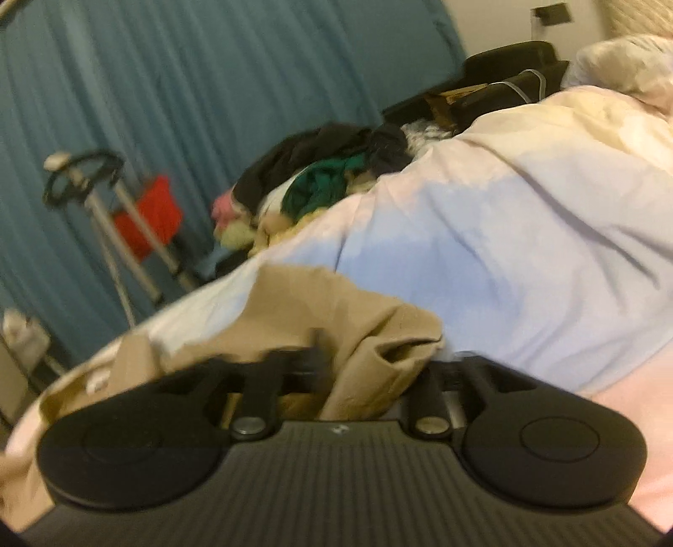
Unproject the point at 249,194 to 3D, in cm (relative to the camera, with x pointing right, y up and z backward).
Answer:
(-30.5, 22.4, -97.8)

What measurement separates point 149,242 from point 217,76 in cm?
81.4

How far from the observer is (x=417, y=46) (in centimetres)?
137.0

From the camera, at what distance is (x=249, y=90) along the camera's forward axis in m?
1.230

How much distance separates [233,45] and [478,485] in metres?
1.597

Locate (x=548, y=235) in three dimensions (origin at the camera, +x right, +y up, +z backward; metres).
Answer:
(0.151, 0.020, -0.192)

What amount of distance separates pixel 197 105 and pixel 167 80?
211 mm

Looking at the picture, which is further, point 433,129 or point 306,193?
point 433,129

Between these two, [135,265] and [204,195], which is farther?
[204,195]

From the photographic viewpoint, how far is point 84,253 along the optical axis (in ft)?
3.934

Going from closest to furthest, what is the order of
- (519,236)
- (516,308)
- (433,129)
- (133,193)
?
(516,308) < (519,236) < (133,193) < (433,129)

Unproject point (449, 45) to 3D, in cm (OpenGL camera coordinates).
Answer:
(63.0, 127.3, -142.0)

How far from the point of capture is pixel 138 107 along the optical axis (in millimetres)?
1073

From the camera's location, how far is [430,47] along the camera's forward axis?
139.6 centimetres

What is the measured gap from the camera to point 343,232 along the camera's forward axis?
326 millimetres

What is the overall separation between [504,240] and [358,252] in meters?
0.128

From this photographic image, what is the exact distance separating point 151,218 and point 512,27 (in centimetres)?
180.5

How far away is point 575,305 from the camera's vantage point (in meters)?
0.140

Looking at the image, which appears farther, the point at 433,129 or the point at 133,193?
the point at 433,129

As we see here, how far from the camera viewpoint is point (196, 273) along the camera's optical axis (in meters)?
1.142

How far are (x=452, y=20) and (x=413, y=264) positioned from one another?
6.196ft

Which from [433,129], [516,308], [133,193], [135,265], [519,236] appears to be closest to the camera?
[516,308]

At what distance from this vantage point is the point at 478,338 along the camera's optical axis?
16.0cm
